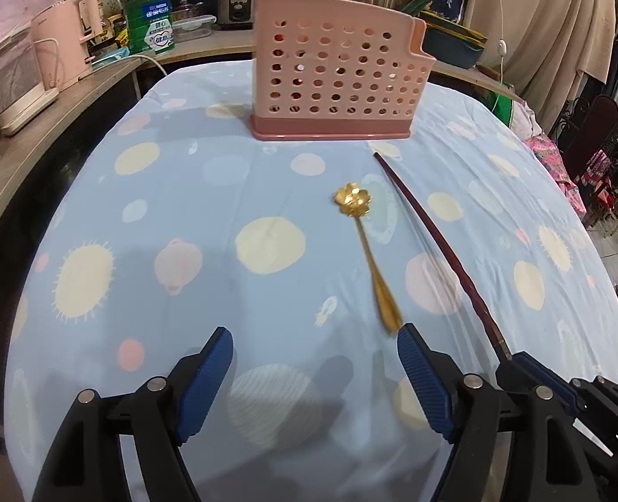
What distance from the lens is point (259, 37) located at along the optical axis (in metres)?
0.170

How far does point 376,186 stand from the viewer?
0.224 m

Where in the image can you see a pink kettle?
(65, 52)

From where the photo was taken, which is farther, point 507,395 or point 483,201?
point 483,201

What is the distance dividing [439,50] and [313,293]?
0.846 m

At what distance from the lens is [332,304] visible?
0.520ft

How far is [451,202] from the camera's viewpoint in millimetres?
224

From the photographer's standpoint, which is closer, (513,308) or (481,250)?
(513,308)

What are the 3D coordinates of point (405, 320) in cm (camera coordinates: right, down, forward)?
(5.9, 4.3, 15.5)

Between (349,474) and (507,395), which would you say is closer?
(507,395)

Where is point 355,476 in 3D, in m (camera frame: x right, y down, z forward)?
(0.023, 0.115, 0.101)

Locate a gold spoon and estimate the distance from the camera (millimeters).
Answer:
(367, 250), 184 millimeters

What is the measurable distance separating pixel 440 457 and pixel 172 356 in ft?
0.534

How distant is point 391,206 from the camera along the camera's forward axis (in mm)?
211

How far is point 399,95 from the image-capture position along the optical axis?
0.788ft

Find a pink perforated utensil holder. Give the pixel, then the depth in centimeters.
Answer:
(335,80), 21.1 centimeters

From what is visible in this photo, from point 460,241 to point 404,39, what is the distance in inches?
7.55

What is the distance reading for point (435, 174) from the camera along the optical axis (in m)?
0.246

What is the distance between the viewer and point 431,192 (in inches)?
8.96

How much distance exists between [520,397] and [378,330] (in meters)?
0.095
